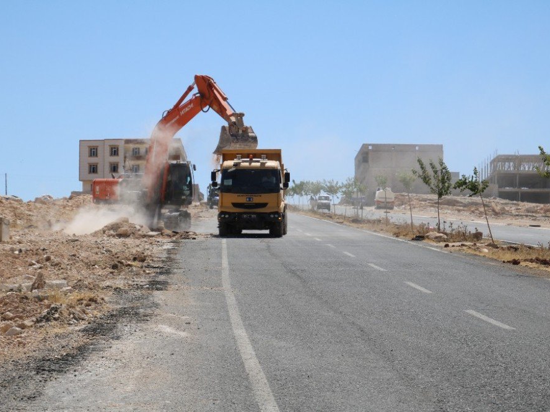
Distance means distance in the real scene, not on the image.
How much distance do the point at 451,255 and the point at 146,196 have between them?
1610 cm

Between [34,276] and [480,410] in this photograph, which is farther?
[34,276]

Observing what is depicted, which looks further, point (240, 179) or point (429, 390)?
point (240, 179)

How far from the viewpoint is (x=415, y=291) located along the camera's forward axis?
45.6 feet

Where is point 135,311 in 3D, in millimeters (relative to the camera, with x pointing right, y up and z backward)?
(-2089, -1580, -11142)

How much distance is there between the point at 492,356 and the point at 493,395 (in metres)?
1.70

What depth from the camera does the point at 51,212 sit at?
43.6m

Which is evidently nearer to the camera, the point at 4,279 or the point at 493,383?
the point at 493,383

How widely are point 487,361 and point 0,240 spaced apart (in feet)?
66.6

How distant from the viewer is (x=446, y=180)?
124 ft

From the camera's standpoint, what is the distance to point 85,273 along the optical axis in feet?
52.6

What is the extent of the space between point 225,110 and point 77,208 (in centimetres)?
2087

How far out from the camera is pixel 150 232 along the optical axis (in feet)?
99.1

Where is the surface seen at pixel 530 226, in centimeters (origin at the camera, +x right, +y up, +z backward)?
(1941, -153, -5612)

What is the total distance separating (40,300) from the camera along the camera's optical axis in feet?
37.3

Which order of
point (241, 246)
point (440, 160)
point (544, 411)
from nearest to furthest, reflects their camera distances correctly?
point (544, 411)
point (241, 246)
point (440, 160)

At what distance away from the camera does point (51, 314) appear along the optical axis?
33.1ft

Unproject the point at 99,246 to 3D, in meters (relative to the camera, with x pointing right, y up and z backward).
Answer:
(-5.32, -1.23, -22.57)

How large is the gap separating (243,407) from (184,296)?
273 inches

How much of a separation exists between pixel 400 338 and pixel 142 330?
128 inches

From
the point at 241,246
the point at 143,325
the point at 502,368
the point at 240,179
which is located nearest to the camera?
the point at 502,368

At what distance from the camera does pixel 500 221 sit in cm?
6764

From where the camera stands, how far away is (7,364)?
7581mm
